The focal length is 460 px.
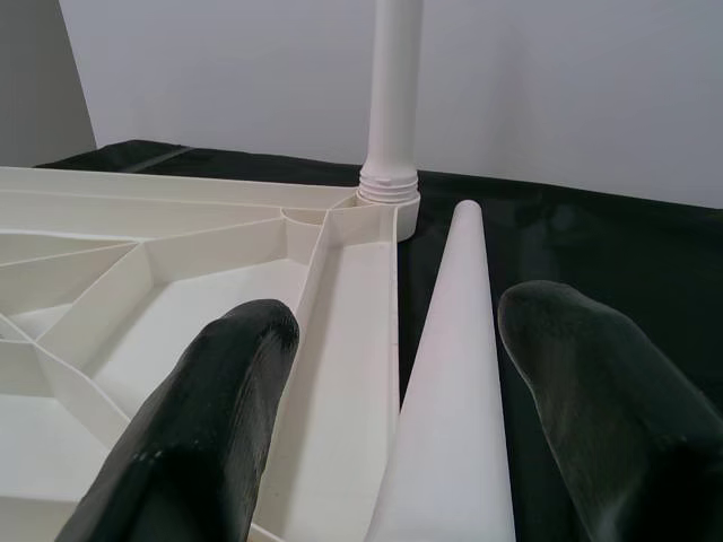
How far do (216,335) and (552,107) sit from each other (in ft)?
1.717

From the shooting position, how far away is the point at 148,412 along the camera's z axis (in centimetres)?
6.2

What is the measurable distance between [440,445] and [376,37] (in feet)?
0.944

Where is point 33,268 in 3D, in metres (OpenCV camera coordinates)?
(-0.185, 0.001, 0.255)

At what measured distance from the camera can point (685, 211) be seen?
454 millimetres

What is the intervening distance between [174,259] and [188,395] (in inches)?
10.17

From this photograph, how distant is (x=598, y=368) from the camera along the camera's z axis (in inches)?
2.62

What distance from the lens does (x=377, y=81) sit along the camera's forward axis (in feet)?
1.104

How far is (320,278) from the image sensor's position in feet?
0.996

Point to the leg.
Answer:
[458, 339]

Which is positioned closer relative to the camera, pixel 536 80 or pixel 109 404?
pixel 109 404

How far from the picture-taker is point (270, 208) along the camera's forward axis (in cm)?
35.6

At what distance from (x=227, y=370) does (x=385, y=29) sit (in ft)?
1.034

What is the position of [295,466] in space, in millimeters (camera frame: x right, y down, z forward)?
(-26, 78, 177)

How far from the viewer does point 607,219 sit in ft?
1.399

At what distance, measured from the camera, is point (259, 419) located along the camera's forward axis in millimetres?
75

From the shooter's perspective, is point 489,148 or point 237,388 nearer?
point 237,388
